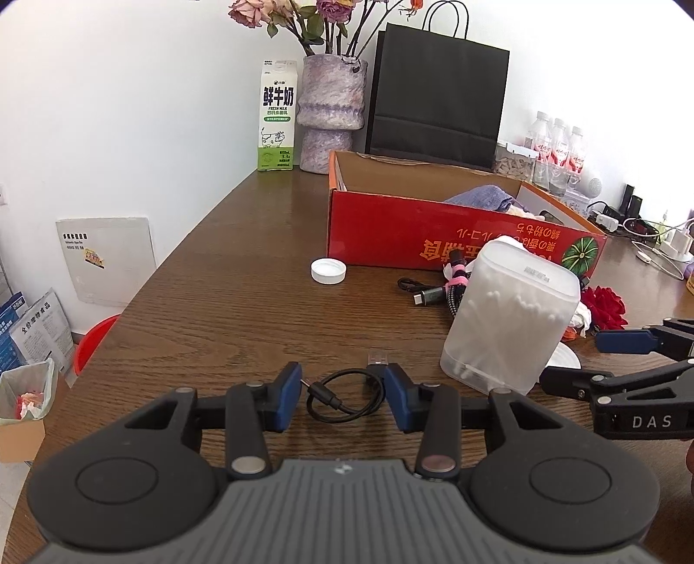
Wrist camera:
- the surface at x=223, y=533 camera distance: 38 mm.
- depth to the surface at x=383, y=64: 493 mm.
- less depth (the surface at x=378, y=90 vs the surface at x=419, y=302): The surface at x=419, y=302.
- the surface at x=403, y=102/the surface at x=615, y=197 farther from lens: The surface at x=615, y=197.
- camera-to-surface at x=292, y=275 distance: 283 mm.
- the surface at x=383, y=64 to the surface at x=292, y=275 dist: 473 mm.
